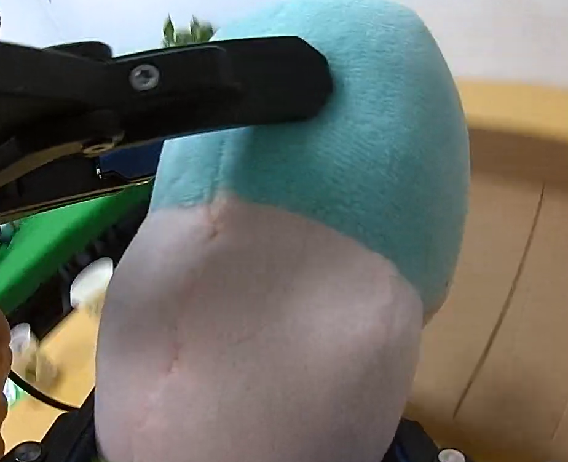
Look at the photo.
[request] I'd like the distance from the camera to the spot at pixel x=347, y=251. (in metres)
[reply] 0.080
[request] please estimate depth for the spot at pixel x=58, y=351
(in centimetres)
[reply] 44.6
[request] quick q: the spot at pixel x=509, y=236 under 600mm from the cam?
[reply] Yes.
